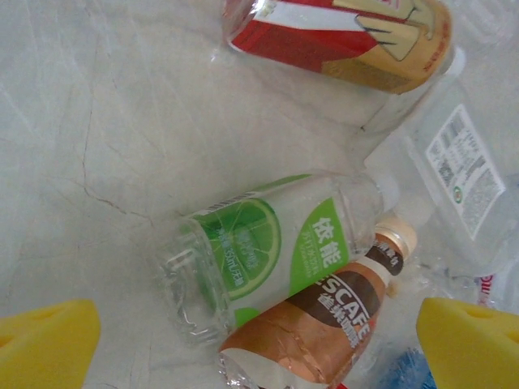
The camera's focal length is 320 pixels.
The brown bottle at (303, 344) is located 7.8 cm from the end effector's fingertips.
